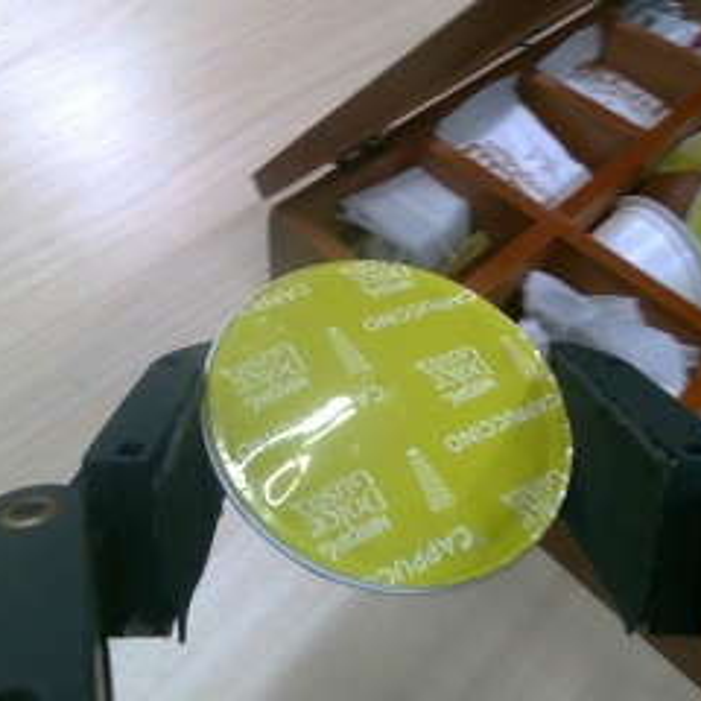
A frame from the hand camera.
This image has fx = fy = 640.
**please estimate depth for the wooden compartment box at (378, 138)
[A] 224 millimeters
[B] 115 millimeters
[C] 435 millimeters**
A

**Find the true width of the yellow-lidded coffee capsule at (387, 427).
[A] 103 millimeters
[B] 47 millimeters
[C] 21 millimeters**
B

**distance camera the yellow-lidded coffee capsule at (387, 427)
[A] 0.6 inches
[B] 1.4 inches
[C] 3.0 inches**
C

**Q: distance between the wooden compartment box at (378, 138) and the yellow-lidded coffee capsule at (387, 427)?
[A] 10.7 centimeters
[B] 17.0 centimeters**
B

